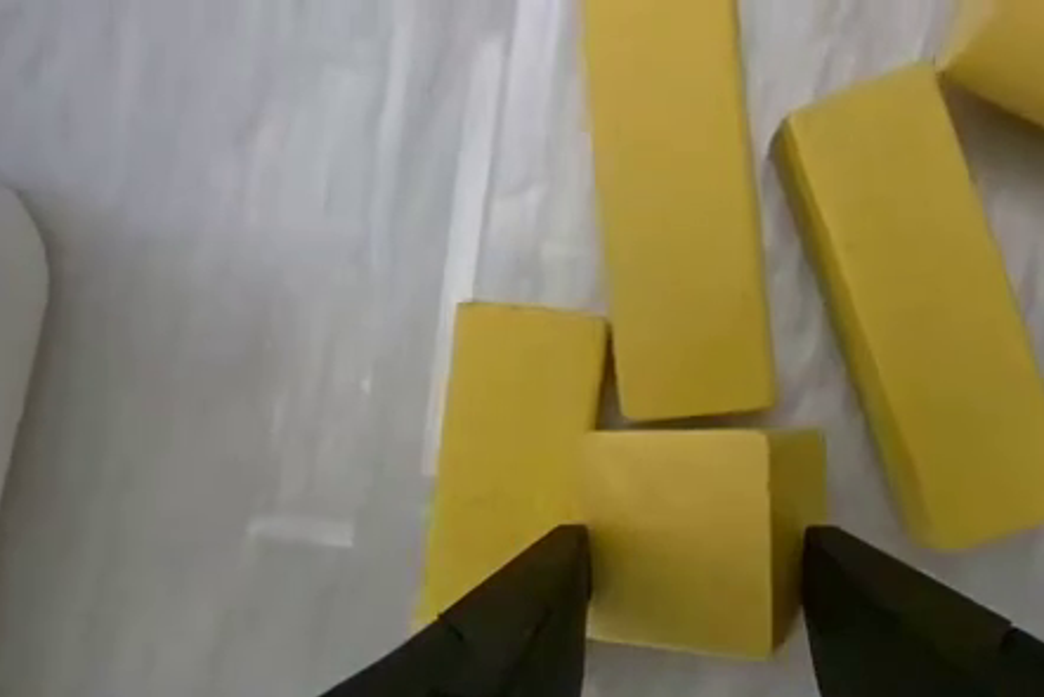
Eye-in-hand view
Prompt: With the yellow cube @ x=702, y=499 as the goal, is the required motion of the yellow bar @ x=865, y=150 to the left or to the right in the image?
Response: Left

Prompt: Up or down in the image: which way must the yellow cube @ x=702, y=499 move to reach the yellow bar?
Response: Up

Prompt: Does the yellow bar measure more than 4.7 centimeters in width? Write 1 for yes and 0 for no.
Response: 0

